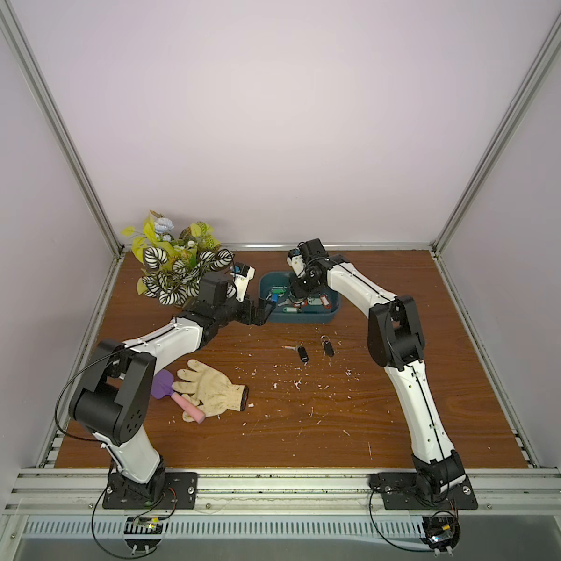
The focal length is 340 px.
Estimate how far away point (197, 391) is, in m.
0.889
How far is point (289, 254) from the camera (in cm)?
104.1
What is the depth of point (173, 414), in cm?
85.9
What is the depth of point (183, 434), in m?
0.845
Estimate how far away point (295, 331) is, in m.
1.020
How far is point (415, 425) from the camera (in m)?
0.662
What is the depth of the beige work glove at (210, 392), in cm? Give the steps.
Real span ≈ 20.5 cm
Edges: (177, 375), (243, 409)
Span in pixels = sqrt((243 - 177)^2 + (409 - 375)^2) = 74 px
Depth = focal length * real span / span in pixels = 340 * 20.5 / 74 = 94.2 cm
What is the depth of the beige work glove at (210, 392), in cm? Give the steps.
Real span ≈ 10.0 cm
Edges: (201, 409), (219, 374)
Span in pixels = sqrt((219 - 201)^2 + (409 - 374)^2) = 39 px
Depth = focal length * real span / span in pixels = 340 * 10.0 / 39 = 87.2 cm
